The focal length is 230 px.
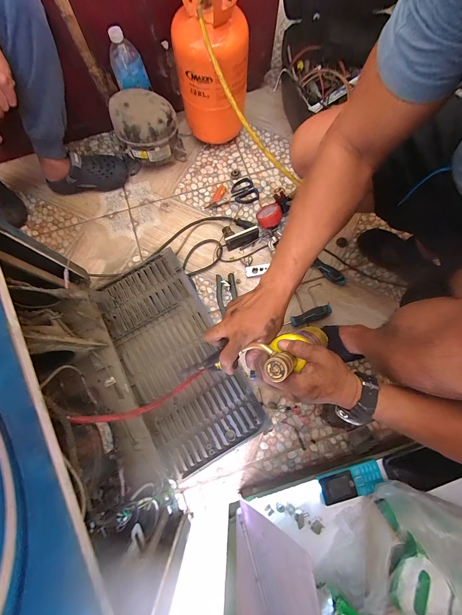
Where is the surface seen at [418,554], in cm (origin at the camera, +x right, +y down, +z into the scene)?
(26.4, 34.9, 32.8)

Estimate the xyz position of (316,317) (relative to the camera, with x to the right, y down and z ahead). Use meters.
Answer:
(0.230, 0.027, 0.624)

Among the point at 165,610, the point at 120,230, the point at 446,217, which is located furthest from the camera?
the point at 120,230

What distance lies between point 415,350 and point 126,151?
829 mm

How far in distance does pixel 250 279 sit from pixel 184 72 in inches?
21.31

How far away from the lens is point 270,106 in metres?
0.812

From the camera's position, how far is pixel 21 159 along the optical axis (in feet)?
2.505

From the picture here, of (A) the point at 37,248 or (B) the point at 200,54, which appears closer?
(A) the point at 37,248

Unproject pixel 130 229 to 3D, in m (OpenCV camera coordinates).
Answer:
(-0.310, -0.241, 0.714)

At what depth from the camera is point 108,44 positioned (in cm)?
58.6

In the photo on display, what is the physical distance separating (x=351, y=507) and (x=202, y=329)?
1.605 ft

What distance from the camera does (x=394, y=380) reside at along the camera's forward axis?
32.6cm

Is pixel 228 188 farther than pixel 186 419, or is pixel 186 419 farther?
pixel 228 188

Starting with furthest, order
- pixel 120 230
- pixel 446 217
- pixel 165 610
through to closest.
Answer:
pixel 120 230, pixel 446 217, pixel 165 610

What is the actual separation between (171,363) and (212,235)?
394 millimetres

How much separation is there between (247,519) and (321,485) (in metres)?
0.154

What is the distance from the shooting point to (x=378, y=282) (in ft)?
2.206

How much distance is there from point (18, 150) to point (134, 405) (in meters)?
0.893

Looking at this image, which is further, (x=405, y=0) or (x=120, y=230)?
(x=120, y=230)

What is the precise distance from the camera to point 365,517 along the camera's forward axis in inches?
16.95

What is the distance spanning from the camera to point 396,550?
0.345 m

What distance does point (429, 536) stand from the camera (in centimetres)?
29.9

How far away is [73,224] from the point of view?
72.2 cm
